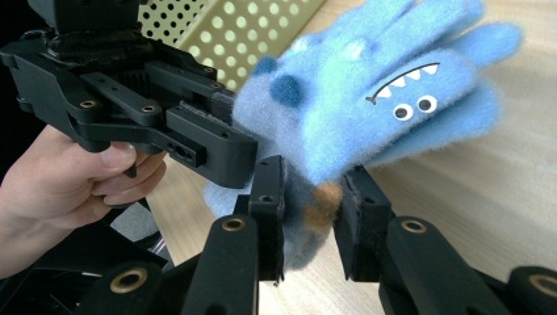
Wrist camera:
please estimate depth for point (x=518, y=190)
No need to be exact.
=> ~13 cm
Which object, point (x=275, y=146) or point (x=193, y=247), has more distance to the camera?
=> point (x=193, y=247)
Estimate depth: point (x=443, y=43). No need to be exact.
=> ~9 cm
